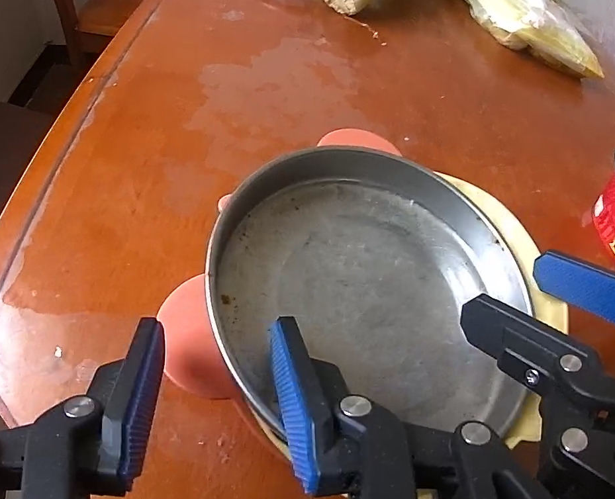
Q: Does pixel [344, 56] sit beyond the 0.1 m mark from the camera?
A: yes
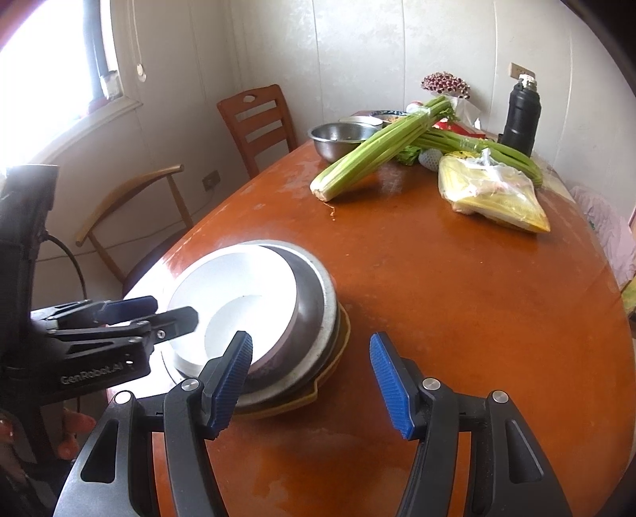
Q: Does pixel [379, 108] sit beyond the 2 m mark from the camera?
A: no
